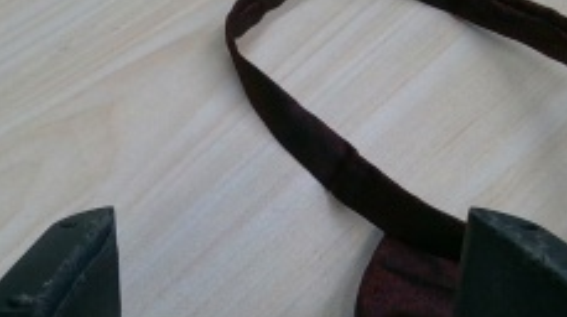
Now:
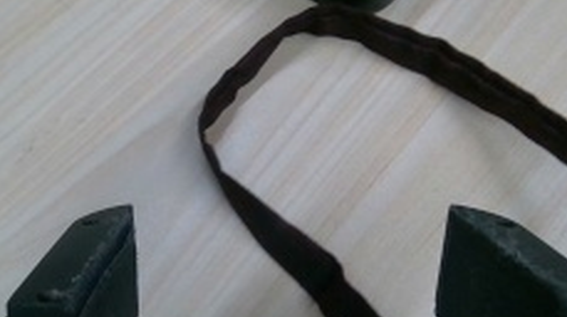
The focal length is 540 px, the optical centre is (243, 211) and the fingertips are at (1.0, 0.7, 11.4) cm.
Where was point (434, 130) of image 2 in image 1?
[455, 55]
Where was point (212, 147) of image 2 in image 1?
[241, 53]
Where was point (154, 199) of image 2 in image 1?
[177, 94]
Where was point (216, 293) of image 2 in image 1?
[229, 176]
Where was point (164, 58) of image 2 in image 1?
out of view
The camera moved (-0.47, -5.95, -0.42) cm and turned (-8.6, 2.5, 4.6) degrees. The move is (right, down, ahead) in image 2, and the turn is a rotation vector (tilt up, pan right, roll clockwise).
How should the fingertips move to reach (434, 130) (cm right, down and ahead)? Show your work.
Match in image 1: (455, 55)
Lens distortion: small
With the camera's turn undone = (455, 55) rotated by (8.6, -2.5, -4.6) degrees = (423, -51)
Parallax in y = -51 − 130 = -181 px
Pixels from centre = -51 − 211 = -262 px
Depth = (focal length × move down − pixels from centre × move ahead) / parallax = (540 × (-5.95) − (-262) × (-0.42)) / (-181) = (-3213 − 110.04) / (-181) = -3323.04 / (-181) = 18.4 cm
Right of the camera = (x − centre x) × depth / focal length = (434 − 243) × 18.4 / 540 = 6.5 cm
Down from the camera = (y − centre y) × depth / focal length = (130 − 211) × 18.4 / 540 = -2.8 cm
Offset = (right, down, depth) − fingertips = (6.5, -2.8, 18.4) − (1.0, 0.7, 11.4) = (5.5, -3.5, 7.0) cm
Between the fingers? no
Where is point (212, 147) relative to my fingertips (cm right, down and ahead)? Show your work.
Match in image 1: (241, 53)
Lens distortion: small
With the camera's turn undone = (241, 53) rotated by (8.6, -2.5, -4.6) degrees = (200, -38)
Parallax in y = -38 − 147 = -185 px
Pixels from centre = -38 − 211 = -249 px
Depth = (focal length × move down − pixels from centre × move ahead) / parallax = (540 × (-5.95) − (-249) × (-0.42)) / (-185) = (-3213 − 104.58) / (-185) = -3317.58 / (-185) = 17.9 cm
Right of the camera = (x − centre x) × depth / focal length = (212 − 243) × 17.9 / 540 = -1.0 cm
Down from the camera = (y − centre y) × depth / focal length = (147 − 211) × 17.9 / 540 = -2.1 cm
Offset = (right, down, depth) − fingertips = (-1.0, -2.1, 17.9) − (1.0, 0.7, 11.4) = (-2.0, -2.8, 6.5) cm
Between the fingers? no
